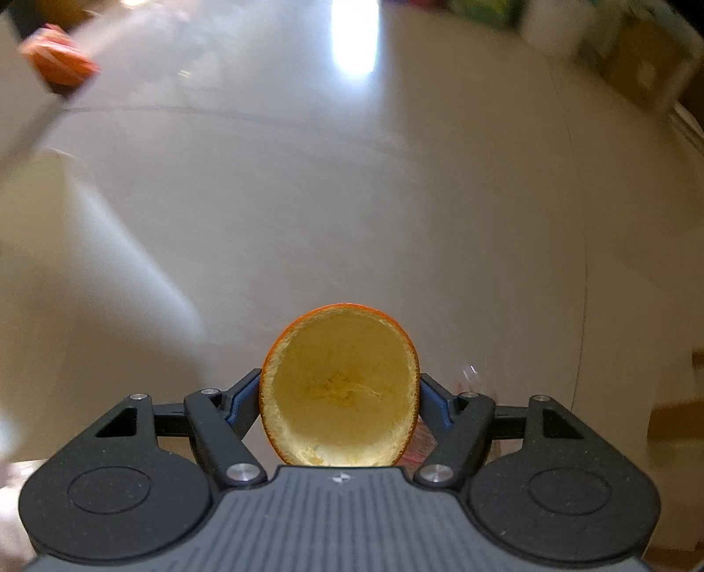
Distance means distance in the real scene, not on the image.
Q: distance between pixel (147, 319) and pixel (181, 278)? 6.7 cm
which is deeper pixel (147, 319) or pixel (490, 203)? pixel (490, 203)
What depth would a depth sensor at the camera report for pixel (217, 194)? 40.1 cm
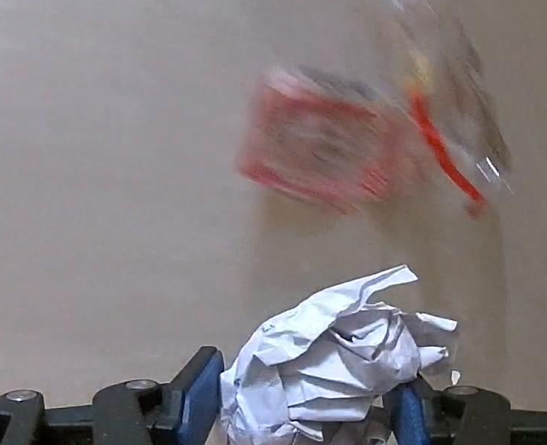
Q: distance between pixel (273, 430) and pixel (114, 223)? 15.2 cm
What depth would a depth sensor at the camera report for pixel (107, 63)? 24.3 cm
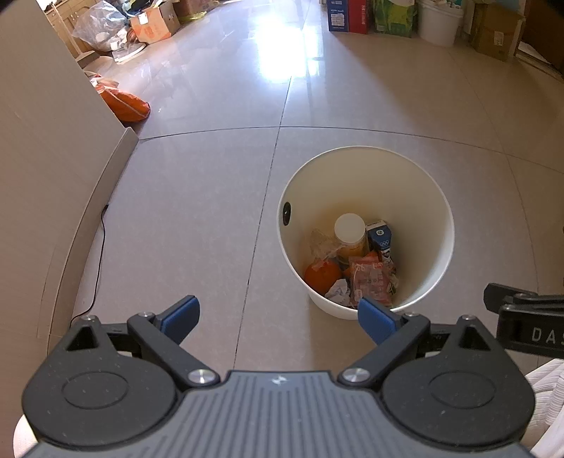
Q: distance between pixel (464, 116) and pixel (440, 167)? 31.0 cm
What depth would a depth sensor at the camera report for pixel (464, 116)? 68.1 cm
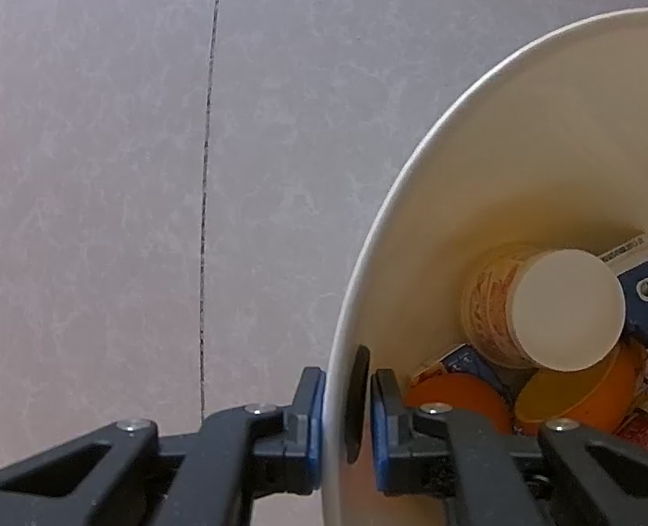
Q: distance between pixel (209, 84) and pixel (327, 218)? 13.2 cm
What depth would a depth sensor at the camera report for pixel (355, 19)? 41.3 cm
